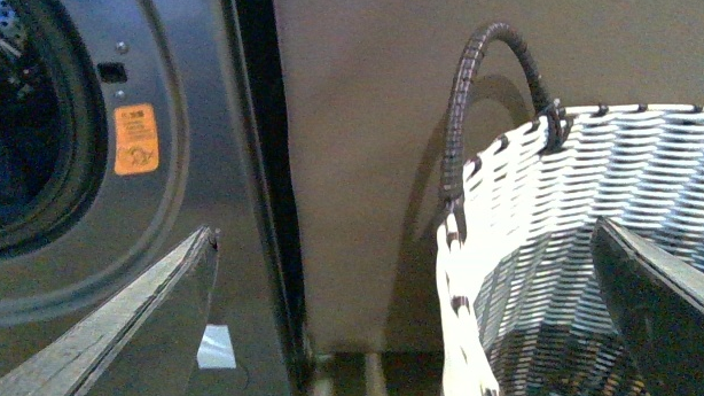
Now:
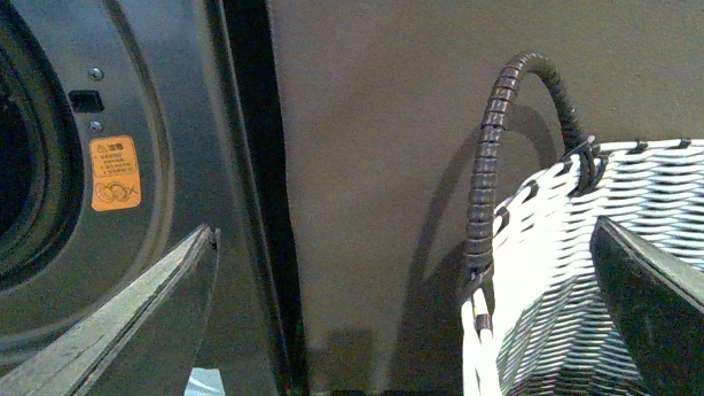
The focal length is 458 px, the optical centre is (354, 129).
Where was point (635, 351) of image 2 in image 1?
on the gripper
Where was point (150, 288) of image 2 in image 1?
on the gripper
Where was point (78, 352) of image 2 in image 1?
on the gripper
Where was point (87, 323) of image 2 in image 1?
on the gripper
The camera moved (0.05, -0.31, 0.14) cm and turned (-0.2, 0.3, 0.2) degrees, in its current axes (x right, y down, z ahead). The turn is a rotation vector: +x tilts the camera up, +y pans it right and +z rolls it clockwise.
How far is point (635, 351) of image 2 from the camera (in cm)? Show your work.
Same point in image 1: it moves with the camera, so can't triangulate
Estimated depth ≈ 8.3 cm
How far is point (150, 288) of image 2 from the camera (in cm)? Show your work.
Same point in image 1: it moves with the camera, so can't triangulate
Estimated depth ≈ 7.5 cm
